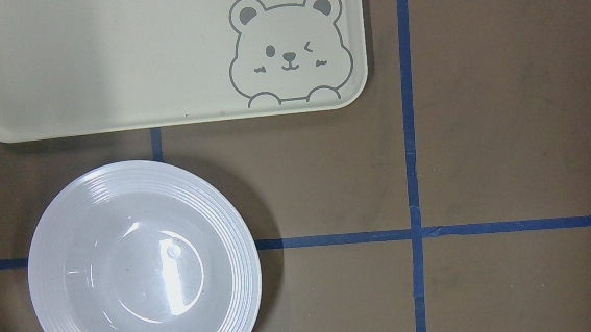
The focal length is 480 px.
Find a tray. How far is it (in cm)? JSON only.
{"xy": [100, 58], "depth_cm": 45.9}
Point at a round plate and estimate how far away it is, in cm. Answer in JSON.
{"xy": [144, 277], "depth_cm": 48.1}
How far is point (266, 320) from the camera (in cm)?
48.5
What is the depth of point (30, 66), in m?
0.464
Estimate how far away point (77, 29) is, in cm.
45.7
